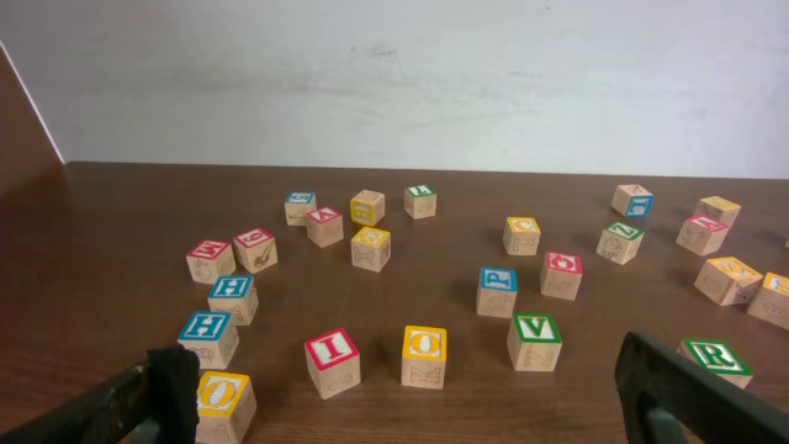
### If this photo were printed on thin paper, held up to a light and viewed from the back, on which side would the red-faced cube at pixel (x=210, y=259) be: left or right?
Right

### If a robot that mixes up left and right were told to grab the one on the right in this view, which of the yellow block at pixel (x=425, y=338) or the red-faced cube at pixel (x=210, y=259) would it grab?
The red-faced cube

